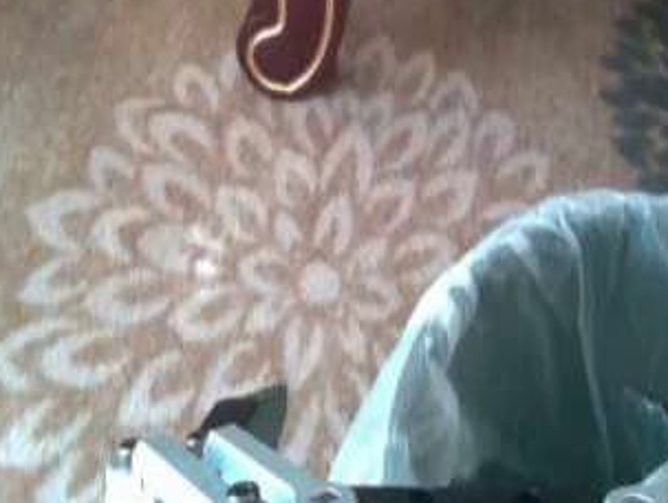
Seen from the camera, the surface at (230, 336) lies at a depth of 59.2cm.
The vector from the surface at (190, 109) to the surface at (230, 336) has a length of 19.6cm.
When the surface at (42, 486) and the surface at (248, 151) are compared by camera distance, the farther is the surface at (248, 151).
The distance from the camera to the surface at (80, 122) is 69.3cm.
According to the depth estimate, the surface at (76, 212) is 64.6cm from the camera.
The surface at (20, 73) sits 72.0cm from the camera.
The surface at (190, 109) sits 70.2cm from the camera.
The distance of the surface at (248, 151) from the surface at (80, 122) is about 15.8cm.
